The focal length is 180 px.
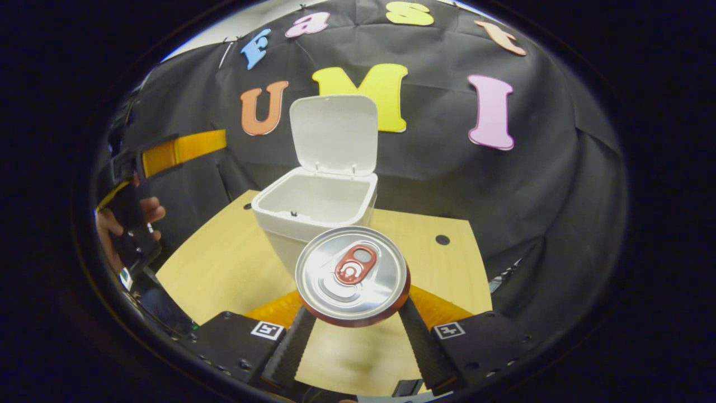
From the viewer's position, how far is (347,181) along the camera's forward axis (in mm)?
397

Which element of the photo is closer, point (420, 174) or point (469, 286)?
point (469, 286)

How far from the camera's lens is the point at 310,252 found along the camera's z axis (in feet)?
0.342

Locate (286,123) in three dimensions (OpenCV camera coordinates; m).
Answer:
(-0.304, -0.399, 0.629)

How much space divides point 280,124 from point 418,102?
0.557 m

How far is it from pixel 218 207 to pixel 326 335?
3.693 ft

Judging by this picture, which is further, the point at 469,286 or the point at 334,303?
the point at 469,286

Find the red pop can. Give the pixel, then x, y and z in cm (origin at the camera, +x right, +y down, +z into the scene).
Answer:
[352, 274], at (-0.4, 4.2, 9.4)

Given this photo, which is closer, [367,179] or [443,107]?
[367,179]

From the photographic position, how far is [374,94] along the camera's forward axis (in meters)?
0.487

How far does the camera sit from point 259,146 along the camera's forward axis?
718 mm

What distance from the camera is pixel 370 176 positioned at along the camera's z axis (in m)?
0.379

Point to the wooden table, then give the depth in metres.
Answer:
(224, 263), 0.449 metres

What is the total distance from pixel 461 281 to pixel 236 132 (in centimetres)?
121.7

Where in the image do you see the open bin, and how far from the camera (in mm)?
(313,210), 477 mm

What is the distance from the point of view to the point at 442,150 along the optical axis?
51.9cm

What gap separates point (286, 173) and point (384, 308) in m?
0.791

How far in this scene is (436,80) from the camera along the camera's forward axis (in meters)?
0.395

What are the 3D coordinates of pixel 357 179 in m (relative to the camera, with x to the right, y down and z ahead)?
(-0.005, -0.071, 0.386)

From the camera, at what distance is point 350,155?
0.364 meters
